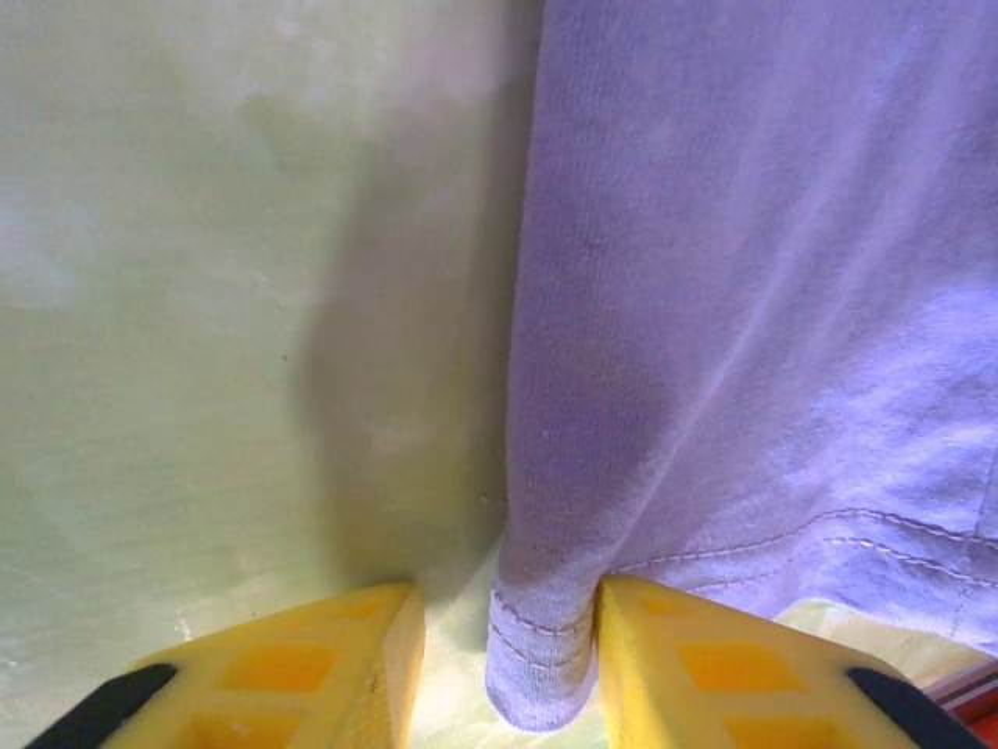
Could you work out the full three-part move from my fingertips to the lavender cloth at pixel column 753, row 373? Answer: You'd move 4 centimetres right, 3 centimetres up and 1 centimetre forward.
